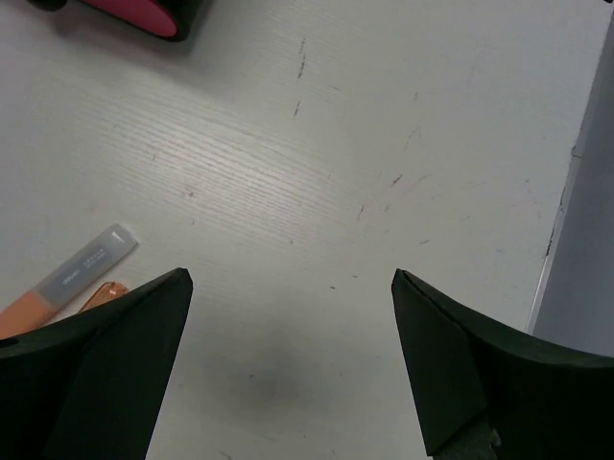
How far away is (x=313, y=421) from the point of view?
0.315 meters

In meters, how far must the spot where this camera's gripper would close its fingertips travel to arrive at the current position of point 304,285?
0.169

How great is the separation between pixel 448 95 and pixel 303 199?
0.168 metres

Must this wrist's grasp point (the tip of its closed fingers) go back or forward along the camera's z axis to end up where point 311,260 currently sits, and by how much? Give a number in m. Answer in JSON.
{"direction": "forward", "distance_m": 0.169}

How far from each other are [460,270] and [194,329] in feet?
0.781

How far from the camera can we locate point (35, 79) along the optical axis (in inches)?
11.24

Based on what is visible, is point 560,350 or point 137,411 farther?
point 137,411

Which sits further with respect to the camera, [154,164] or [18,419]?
[154,164]

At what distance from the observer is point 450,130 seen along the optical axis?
34.3cm

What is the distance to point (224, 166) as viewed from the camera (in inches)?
12.12

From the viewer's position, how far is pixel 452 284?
13.36 inches

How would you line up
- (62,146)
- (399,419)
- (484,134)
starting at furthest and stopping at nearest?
(484,134) → (399,419) → (62,146)

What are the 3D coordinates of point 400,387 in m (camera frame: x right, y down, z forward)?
(0.082, 0.134, 0.329)

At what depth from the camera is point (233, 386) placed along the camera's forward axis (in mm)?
305

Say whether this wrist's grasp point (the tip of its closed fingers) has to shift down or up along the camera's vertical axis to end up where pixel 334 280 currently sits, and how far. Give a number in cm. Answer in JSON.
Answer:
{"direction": "down", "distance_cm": 2.1}

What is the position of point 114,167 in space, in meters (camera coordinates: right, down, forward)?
(-0.152, -0.054, 0.294)

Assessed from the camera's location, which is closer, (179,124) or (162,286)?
(162,286)

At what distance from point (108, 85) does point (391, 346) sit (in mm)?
318

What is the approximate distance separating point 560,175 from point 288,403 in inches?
13.12

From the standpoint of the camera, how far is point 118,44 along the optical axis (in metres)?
0.296

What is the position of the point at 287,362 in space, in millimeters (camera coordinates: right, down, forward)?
(-17, 106, 312)

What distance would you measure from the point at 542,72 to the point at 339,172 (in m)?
0.230

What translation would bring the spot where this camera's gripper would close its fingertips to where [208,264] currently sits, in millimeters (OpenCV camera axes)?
(-73, 6, 154)

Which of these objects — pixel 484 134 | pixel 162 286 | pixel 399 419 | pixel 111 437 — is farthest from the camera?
pixel 484 134

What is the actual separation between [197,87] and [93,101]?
0.081 m

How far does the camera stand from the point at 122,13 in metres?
0.276

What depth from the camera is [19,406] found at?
62mm
